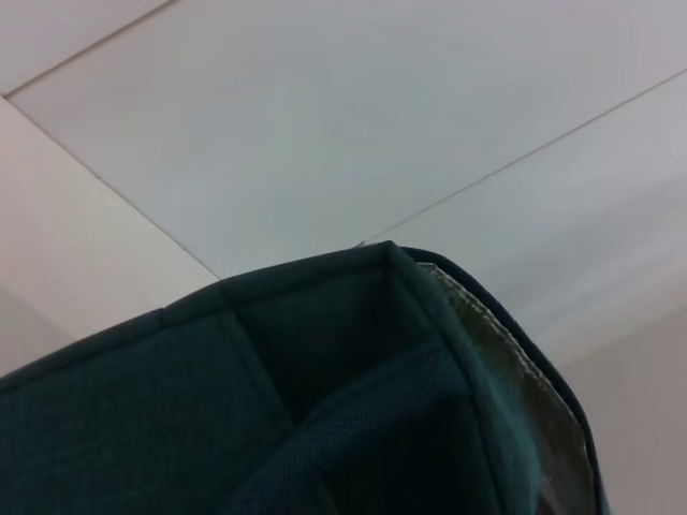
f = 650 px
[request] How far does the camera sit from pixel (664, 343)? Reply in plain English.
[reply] In this image, the depth of pixel (664, 343) is roughly 1593 millimeters.
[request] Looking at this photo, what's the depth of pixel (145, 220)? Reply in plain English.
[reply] Measured from the camera, pixel (145, 220) is 539 millimeters away.
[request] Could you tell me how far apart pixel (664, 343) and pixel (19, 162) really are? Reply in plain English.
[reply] The estimated distance from pixel (19, 162) to pixel (664, 343) is 1573 millimeters.
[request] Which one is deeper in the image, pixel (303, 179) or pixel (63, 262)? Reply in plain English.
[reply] Out of pixel (63, 262) and pixel (303, 179), the one further from the camera is pixel (303, 179).
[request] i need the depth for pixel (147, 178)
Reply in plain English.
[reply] In camera coordinates, pixel (147, 178) has a depth of 502 millimeters.
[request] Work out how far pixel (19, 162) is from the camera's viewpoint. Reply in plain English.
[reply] Along the camera's viewing axis, pixel (19, 162) is 386 millimeters out.
